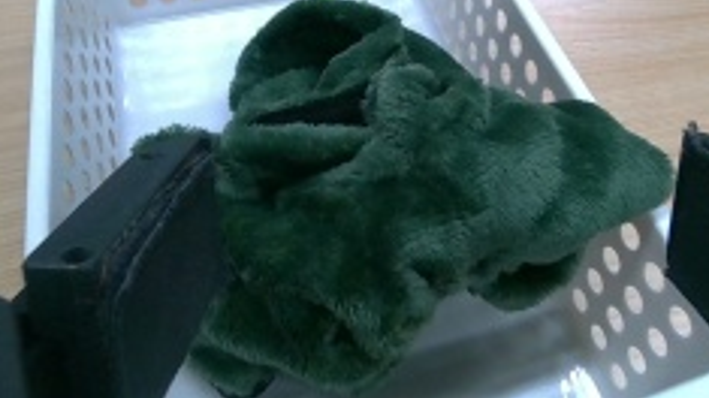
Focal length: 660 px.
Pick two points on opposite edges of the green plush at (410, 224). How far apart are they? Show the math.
True size ≈ 9.2 cm
Endpoints: (337, 389), (474, 80)
Apparent size = √((474 − 337)² + (389 − 80)²) = 338 px
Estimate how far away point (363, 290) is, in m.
0.156
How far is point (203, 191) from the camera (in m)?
0.091
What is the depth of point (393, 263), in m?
0.157
